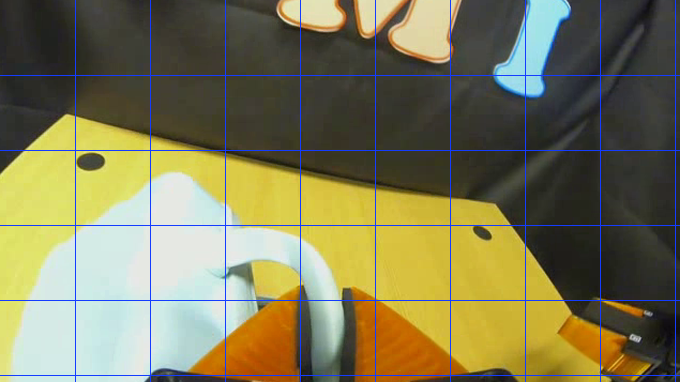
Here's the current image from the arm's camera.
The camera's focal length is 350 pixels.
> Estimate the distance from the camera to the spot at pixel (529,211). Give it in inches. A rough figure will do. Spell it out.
thirty-three inches
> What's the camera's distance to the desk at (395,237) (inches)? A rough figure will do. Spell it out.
twenty-five inches
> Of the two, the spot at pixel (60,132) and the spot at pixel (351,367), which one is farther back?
the spot at pixel (60,132)
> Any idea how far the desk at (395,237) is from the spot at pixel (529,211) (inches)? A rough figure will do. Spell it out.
eighteen inches
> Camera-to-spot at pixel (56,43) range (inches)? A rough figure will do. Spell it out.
sixteen inches
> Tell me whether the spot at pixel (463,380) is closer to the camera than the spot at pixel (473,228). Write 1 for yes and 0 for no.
1
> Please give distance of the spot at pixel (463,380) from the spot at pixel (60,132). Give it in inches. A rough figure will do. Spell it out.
twenty-nine inches
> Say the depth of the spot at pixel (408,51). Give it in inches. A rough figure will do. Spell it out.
twenty-two inches
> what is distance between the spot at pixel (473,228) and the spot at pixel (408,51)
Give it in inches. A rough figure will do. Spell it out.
nineteen inches
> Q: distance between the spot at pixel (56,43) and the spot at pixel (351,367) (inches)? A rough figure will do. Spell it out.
twenty-seven inches
